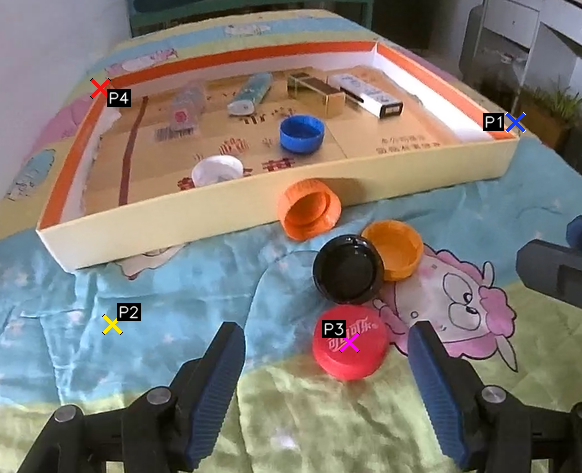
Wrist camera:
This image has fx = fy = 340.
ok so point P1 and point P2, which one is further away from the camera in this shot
I think point P1.
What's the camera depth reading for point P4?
About 36.8cm from the camera.
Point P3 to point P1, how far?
Estimated: 29.7cm.
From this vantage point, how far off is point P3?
Roughly 12.1cm.
